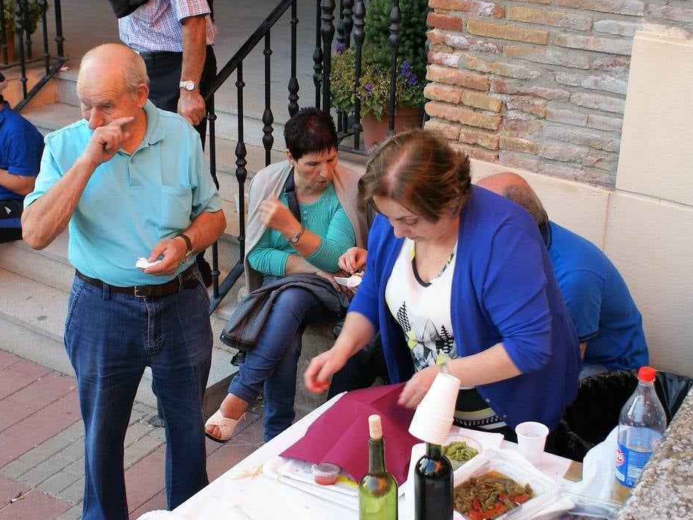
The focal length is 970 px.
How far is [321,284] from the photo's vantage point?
4131 millimetres

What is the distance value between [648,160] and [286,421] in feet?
6.19

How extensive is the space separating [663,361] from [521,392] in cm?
154

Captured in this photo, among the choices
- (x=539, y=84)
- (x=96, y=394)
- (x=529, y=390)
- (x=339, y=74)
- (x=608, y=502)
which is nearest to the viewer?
(x=608, y=502)

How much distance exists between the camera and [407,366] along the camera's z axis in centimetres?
317

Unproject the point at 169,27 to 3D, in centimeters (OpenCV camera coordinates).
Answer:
(-87, -115, 480)

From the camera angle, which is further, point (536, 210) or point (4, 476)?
point (4, 476)

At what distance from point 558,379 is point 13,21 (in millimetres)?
5465

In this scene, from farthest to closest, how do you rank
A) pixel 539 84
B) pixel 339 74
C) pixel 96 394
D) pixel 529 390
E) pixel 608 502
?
1. pixel 339 74
2. pixel 539 84
3. pixel 96 394
4. pixel 529 390
5. pixel 608 502

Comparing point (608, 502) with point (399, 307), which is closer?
point (608, 502)

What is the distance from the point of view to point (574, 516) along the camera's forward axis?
2273mm

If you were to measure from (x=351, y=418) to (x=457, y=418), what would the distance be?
50 cm

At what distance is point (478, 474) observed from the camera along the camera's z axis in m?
2.48

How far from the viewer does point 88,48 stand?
742cm

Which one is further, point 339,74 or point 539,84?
point 339,74

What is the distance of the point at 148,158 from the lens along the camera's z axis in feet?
10.9

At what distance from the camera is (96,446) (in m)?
3.56

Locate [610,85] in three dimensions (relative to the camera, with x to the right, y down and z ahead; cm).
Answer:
(109, -72, 403)

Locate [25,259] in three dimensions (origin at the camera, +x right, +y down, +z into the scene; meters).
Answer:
(-1.92, 0.00, 5.80)

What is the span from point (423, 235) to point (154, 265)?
1.01 metres

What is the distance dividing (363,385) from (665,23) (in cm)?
187

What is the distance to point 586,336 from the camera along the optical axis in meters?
3.41

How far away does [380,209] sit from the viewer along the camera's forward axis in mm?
2682
